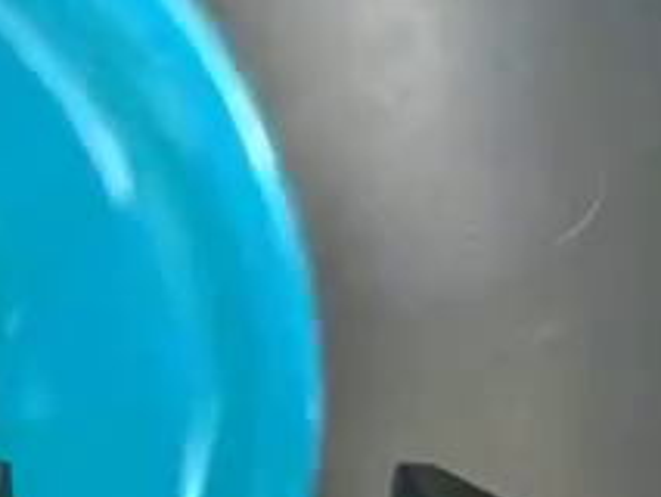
**What is the distance between point 606,48 and point 364,408, measured point to point? Give it in inches. A rough figure will do. Format: JSON**
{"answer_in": 3}

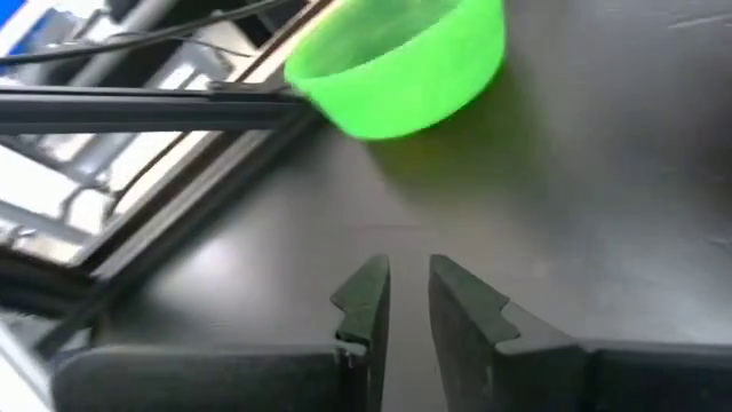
**What is the distance between point 122,277 and point 193,102, measured point to point? Give it in inches. A rough figure will do. Format: JSON**
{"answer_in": 7}

